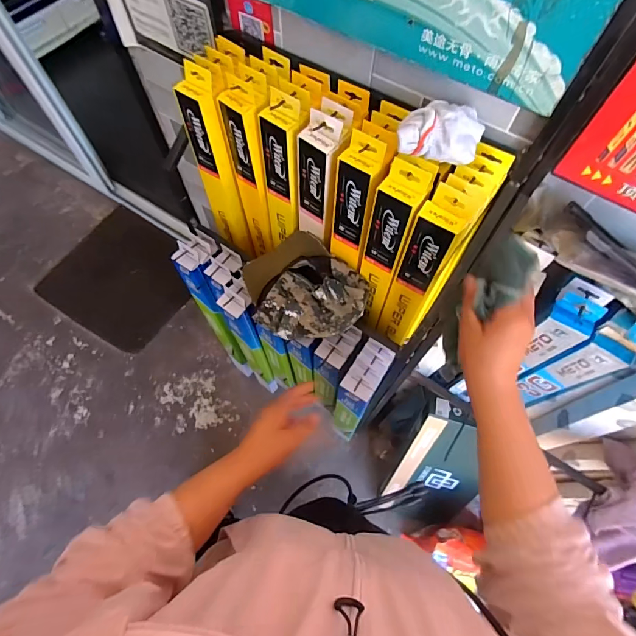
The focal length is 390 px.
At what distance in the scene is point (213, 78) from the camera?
1.830ft

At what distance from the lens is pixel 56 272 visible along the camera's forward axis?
1598 mm

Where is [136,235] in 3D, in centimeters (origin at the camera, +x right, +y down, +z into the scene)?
(-88.4, -40.3, 186.9)

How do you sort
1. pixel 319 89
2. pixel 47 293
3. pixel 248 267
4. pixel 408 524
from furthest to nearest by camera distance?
pixel 47 293, pixel 408 524, pixel 248 267, pixel 319 89

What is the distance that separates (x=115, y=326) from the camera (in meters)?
1.912

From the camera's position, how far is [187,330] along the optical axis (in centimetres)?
150.5

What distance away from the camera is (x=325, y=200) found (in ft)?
1.969

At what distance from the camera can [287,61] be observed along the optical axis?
0.576 m

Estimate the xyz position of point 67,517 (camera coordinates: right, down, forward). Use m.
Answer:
(-0.824, 0.655, 1.268)

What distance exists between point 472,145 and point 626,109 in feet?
0.478

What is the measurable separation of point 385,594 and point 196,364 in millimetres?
1308

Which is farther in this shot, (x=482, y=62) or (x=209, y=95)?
(x=209, y=95)

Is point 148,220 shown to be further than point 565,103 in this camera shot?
Yes

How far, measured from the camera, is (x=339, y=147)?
52.7 cm

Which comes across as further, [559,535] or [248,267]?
[248,267]

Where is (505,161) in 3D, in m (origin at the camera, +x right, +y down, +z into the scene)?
(0.241, -0.201, 0.495)

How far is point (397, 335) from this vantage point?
72.6 cm

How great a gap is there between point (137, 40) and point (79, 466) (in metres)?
1.280

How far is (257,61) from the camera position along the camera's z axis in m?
0.567

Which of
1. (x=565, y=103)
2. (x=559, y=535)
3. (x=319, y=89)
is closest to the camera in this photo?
(x=559, y=535)

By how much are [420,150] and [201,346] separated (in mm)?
1233

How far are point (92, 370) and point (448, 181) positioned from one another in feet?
4.712

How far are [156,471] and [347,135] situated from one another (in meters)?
1.254
